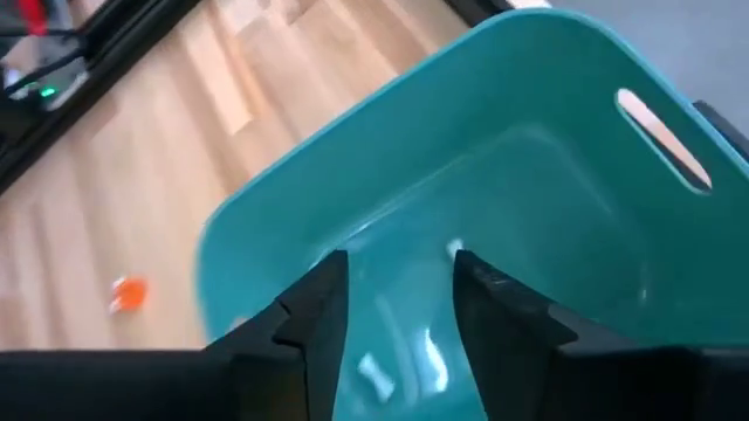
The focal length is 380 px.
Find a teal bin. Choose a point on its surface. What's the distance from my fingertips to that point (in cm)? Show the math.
Where the fingertips would meet: pixel (408, 272), depth ~ 10.9 cm
Teal bin: pixel (493, 153), depth ~ 21.7 cm
Forward = object depth - fingertip depth = 21.7 - 10.9 = 10.8 cm
Right of the fingertips ~ 5.9 cm
Down from the fingertips ~ -4.9 cm
Total distance = sqrt(forward**2 + right**2 + down**2) = sqrt(10.8**2 + 5.9**2 + (-4.9)**2) = 13.2 cm
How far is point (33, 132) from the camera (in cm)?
38.0
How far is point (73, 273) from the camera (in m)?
0.337
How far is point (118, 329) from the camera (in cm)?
30.2
